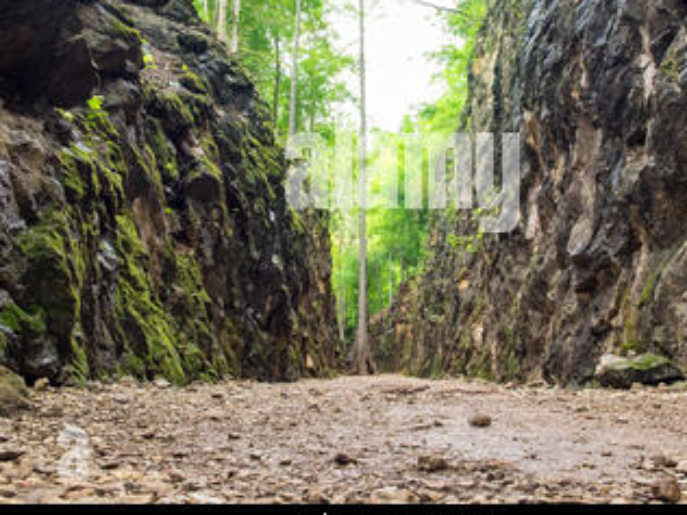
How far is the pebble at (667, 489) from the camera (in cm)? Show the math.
Opposite edges: (650, 489), (681, 490)
Real span ≈ 10.4 cm
Span in the image = sqrt((681 - 650)^2 + (490 - 489)^2) = 31 px
Focal length ≈ 580 px
Depth = focal length * real span / span in the image = 580 * 10.4 / 31 = 194.6 cm
